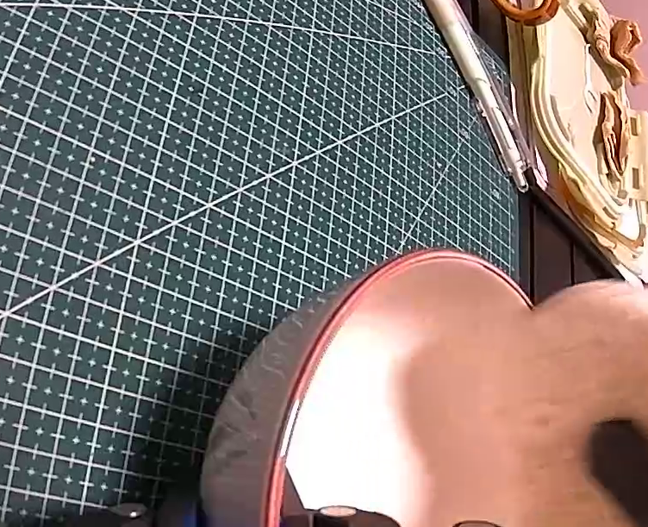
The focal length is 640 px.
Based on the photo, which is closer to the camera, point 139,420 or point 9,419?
point 9,419

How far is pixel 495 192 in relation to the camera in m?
0.317

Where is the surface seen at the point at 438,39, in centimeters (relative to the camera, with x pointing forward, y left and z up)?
(31.2, -5.9, 11.3)

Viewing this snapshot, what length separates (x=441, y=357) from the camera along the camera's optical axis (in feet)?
0.602

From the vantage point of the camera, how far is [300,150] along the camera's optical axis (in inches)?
8.43

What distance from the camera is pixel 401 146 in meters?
0.260

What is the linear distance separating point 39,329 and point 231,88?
9.9 centimetres

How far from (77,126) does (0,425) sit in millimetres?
76

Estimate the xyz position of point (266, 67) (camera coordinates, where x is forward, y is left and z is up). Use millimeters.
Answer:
(211, 18, 66)

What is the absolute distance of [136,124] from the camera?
0.550ft

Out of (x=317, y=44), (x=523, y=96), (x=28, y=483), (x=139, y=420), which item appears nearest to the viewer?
(x=28, y=483)

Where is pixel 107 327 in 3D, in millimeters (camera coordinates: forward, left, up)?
(149, 51, -15)

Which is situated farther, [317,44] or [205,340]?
[317,44]

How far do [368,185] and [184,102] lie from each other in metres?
0.080

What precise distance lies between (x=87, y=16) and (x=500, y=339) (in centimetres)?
14.6

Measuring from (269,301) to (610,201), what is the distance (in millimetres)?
286

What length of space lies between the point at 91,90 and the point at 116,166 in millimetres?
22

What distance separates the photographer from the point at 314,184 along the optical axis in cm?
21.6

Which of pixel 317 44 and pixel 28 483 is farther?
pixel 317 44

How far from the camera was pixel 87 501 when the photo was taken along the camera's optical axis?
134mm

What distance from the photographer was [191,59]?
188 millimetres

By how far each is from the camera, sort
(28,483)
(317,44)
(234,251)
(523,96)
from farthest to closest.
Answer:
(523,96) > (317,44) > (234,251) > (28,483)

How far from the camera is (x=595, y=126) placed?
1.326 feet
